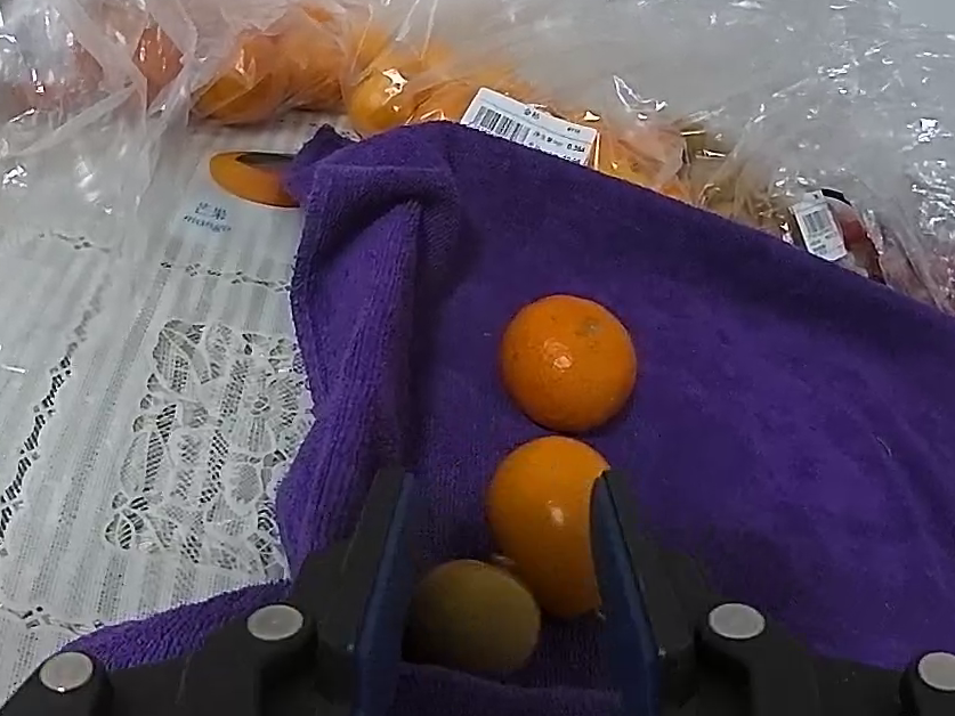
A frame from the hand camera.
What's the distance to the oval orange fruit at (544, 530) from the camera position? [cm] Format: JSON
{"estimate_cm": 14}
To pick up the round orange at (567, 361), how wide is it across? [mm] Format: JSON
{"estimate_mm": 41}
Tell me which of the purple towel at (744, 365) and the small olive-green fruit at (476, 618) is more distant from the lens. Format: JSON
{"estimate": "purple towel"}
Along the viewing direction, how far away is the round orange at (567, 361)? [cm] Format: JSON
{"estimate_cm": 19}
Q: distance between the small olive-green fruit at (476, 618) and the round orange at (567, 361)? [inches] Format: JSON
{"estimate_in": 3}
